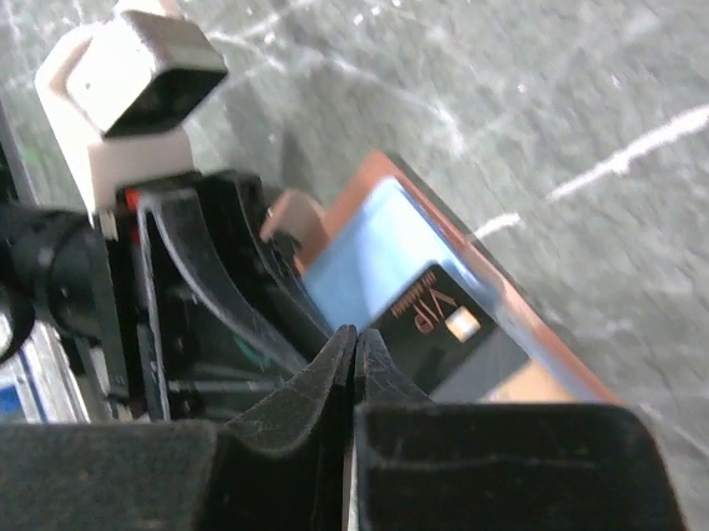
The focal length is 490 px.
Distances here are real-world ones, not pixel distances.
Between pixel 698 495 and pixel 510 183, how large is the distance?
0.428 ft

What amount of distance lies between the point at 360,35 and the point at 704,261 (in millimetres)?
165

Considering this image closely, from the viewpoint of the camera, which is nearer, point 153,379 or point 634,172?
point 634,172

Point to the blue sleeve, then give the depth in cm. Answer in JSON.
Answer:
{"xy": [363, 248], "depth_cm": 21.5}

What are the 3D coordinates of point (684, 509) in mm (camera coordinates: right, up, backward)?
(118, -87, -166)

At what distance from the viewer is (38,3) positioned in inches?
14.10

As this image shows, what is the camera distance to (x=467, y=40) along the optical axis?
0.636ft

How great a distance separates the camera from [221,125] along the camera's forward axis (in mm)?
272

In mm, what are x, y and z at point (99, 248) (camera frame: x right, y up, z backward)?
(-95, 6, -186)

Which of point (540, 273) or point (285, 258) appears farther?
point (285, 258)

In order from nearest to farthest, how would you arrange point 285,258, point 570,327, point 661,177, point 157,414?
point 661,177 < point 570,327 < point 157,414 < point 285,258

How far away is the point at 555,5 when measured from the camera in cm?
17.5

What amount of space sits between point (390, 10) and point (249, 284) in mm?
134

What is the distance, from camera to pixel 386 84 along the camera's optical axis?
215mm

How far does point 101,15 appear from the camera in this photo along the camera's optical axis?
1.053ft

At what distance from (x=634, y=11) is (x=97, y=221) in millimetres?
201

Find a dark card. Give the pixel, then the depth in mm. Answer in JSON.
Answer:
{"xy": [437, 323], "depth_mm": 193}

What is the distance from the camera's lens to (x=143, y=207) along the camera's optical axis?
17.7cm

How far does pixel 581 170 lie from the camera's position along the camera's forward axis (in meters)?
0.17
